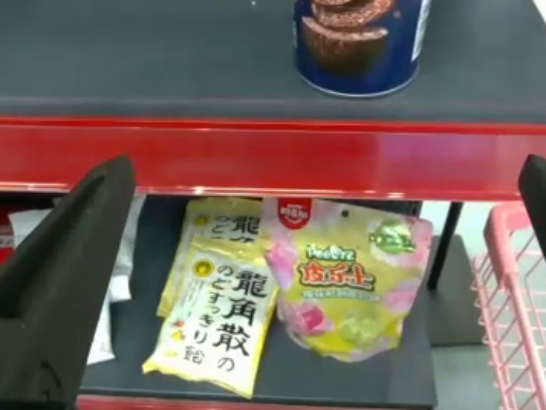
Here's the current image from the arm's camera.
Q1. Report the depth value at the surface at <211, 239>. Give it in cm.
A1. ~69.2 cm

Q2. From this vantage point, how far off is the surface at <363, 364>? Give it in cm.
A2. ~62.2 cm

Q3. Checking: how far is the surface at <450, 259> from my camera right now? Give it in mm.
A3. ~1212 mm

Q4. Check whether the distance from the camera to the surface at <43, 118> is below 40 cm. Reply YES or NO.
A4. YES

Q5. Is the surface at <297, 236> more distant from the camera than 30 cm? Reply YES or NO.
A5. YES

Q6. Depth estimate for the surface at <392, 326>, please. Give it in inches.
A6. ~23.1 in

